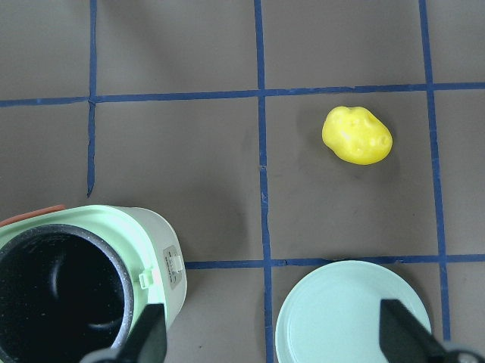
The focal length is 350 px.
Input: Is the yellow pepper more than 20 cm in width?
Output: nope
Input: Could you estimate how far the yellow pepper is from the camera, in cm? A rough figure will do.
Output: 45
